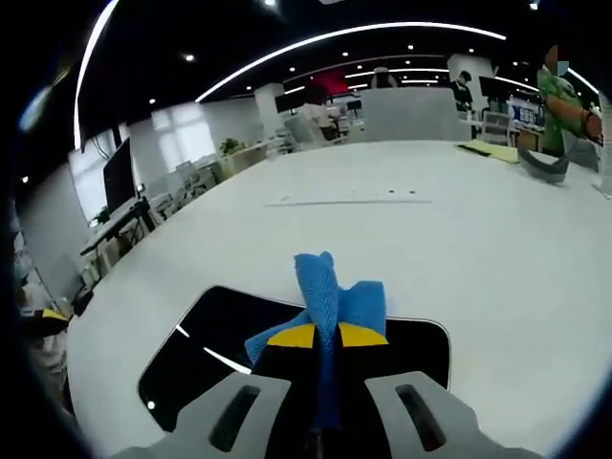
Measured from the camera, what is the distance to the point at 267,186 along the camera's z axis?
493 millimetres

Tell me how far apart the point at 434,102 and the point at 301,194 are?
0.761 m

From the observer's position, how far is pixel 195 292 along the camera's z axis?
200mm

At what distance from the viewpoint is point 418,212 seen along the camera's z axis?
236 mm

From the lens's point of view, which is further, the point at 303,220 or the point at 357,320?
the point at 303,220

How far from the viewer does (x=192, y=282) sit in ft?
0.709

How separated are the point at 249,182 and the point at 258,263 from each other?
468 millimetres

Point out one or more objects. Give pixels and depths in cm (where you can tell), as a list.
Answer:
- long white strip (350,200): 31.0 cm
- mirror (200,343)
- blue cloth (330,292): 11.9 cm

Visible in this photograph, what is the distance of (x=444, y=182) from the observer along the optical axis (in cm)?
30.1

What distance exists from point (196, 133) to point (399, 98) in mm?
4654

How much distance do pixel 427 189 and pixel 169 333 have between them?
0.402 metres

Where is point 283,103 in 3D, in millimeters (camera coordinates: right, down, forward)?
(-604, -2344, 3012)

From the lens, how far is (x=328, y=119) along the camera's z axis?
5.462ft

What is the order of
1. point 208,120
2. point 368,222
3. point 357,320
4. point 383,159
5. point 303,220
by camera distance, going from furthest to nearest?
point 208,120
point 383,159
point 303,220
point 368,222
point 357,320

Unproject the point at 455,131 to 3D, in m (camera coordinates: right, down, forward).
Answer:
(0.593, -0.442, 0.625)

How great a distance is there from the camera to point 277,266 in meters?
0.211

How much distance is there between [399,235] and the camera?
20.7 centimetres
